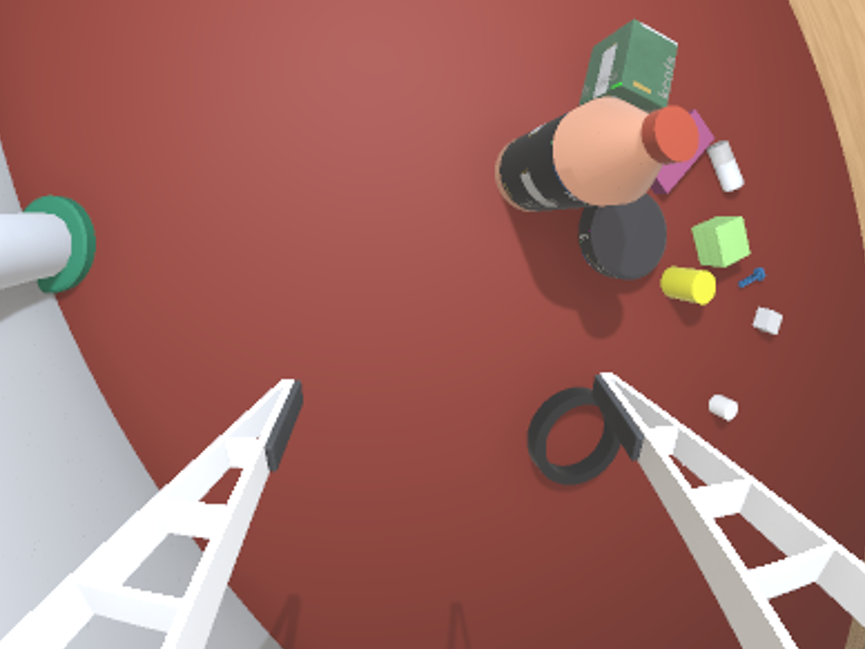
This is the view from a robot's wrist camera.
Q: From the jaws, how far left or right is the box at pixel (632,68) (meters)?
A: right 0.17
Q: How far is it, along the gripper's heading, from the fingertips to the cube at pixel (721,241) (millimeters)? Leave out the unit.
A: 310
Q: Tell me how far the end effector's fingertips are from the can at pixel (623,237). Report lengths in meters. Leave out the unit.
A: 0.35
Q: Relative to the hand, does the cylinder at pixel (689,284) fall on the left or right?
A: right
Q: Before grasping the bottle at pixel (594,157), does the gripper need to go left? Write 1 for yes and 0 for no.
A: 0
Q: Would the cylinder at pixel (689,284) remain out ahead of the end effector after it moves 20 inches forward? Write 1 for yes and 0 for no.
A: 0
